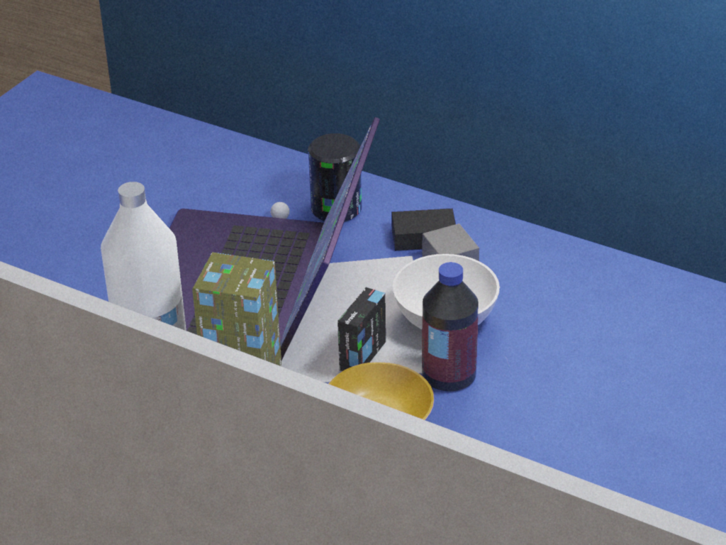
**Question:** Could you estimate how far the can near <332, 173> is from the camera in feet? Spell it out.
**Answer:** Seven feet.

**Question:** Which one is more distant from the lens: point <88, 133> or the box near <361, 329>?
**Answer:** Point <88, 133>.

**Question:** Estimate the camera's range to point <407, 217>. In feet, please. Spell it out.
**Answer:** Seven feet.

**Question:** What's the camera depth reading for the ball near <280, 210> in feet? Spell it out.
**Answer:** Eight feet.

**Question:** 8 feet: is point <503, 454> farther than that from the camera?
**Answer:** No.

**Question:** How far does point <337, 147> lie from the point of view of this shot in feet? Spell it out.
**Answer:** Seven feet.

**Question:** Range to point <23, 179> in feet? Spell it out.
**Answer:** Eight feet.

